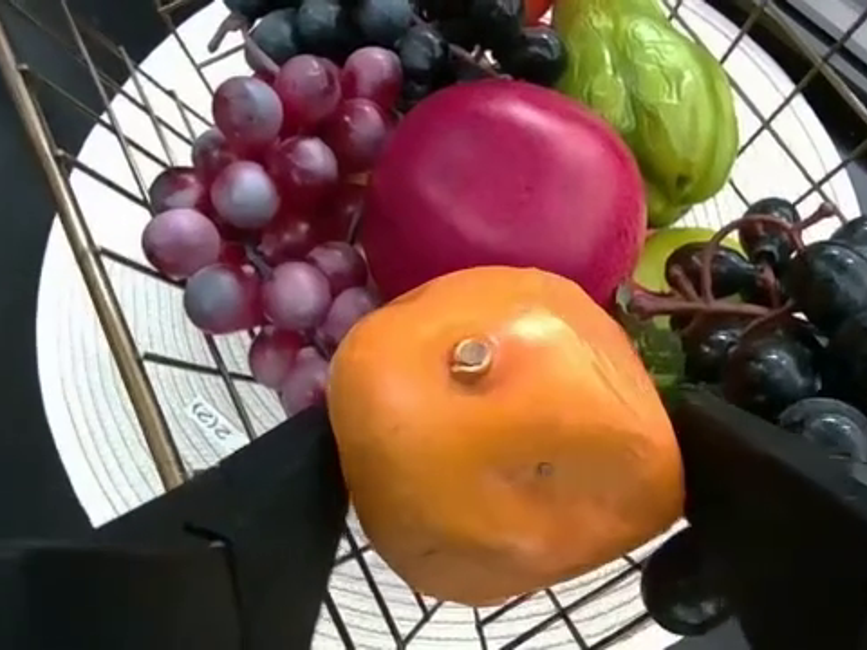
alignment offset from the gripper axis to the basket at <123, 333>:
Left 9.0 cm; up 0.6 cm
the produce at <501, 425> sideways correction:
Left 0.7 cm
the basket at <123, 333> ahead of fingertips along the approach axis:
2.9 cm
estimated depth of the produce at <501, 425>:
8.1 cm
